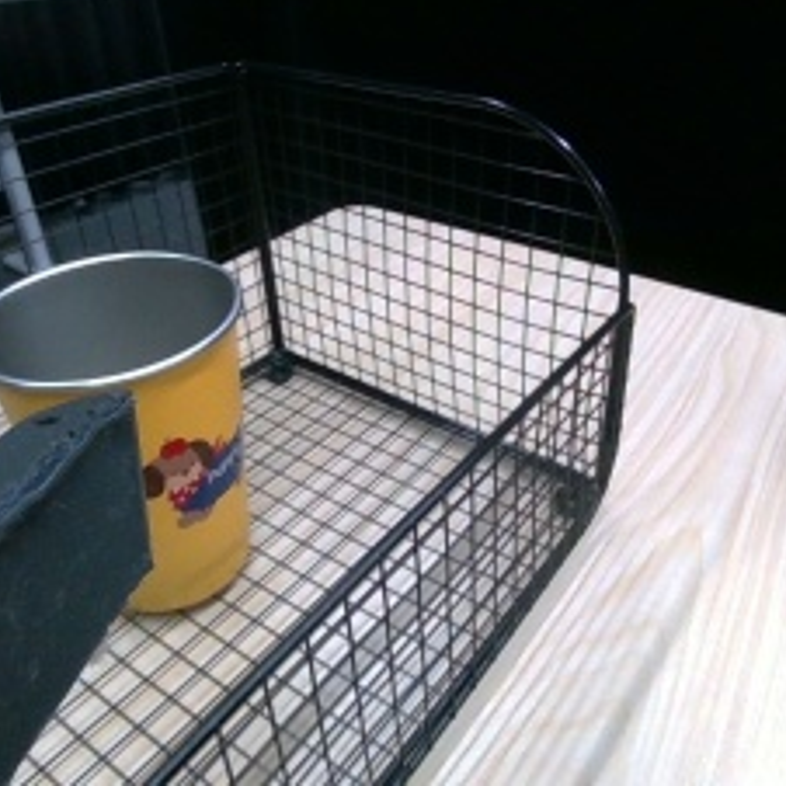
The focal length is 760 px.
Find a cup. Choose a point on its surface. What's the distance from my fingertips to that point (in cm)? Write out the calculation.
Where the fingertips would meet: at (495, 419), depth ≈ 11.4 cm
Cup: at (109, 325), depth ≈ 28.0 cm
Forward = object depth − fingertip depth = 28.0 − 11.4 = 16.6 cm
Right of the fingertips ≈ -12.9 cm
Down from the fingertips ≈ -2.4 cm
Straight-line distance = √(forward² + right² + down²) = √(16.6² + (-12.9)² + (-2.4)²) = 21.2 cm
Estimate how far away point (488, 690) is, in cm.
26.4
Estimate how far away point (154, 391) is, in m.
0.217
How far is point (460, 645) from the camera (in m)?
0.278
